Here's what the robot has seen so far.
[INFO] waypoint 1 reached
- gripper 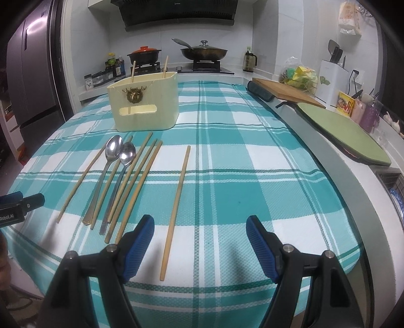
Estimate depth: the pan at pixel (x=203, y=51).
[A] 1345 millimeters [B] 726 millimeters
B
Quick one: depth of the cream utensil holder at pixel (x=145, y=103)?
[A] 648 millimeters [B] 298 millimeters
B
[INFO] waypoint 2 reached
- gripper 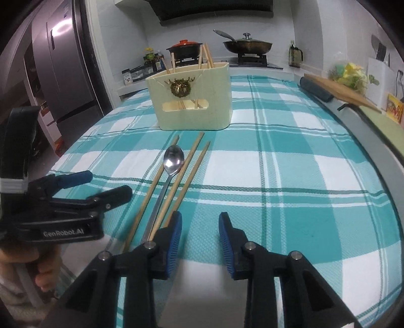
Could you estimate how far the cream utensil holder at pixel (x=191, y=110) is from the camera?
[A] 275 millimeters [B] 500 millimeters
A
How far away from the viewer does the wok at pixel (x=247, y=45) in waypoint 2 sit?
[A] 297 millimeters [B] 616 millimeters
B
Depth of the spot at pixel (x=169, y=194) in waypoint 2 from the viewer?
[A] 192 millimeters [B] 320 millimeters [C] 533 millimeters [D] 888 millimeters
A
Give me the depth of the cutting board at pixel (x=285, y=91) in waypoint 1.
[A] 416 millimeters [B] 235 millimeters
A
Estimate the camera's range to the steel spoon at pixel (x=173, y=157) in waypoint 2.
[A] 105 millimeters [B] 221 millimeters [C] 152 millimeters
B
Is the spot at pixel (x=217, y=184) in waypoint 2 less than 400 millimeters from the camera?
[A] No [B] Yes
B
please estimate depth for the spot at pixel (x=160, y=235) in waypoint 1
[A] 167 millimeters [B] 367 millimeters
A
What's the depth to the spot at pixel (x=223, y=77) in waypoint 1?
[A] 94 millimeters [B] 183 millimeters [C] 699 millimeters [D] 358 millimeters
C
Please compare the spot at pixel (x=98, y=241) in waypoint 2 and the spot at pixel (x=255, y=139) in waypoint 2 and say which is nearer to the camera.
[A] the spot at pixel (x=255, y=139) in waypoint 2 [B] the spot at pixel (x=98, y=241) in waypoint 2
B
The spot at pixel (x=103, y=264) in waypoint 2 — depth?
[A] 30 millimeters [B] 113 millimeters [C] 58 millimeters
C
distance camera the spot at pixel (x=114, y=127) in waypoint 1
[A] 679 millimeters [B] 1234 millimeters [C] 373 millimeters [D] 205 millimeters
C
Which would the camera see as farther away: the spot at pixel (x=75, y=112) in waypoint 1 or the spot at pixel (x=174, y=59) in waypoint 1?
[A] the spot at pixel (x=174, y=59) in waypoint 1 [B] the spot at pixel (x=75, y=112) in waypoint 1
A
